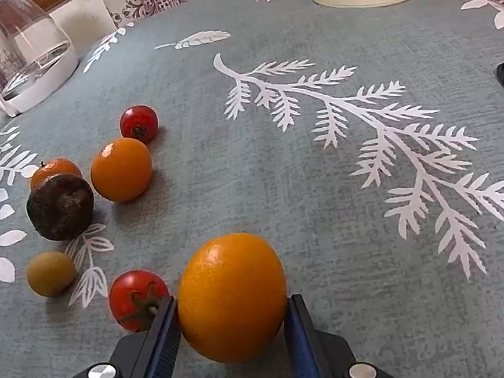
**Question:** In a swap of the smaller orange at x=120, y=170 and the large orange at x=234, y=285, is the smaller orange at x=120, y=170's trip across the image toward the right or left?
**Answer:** Right.

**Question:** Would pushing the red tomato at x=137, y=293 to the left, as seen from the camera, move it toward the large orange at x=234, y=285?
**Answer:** No.

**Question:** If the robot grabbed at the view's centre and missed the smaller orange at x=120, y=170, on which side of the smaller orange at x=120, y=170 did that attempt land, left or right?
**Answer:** Right.

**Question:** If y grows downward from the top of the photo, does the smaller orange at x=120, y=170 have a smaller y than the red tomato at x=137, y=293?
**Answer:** Yes.

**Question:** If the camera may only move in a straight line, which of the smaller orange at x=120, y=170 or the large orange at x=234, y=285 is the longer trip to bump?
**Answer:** The smaller orange.

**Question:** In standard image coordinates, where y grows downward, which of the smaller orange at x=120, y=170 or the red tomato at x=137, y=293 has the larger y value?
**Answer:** The red tomato.

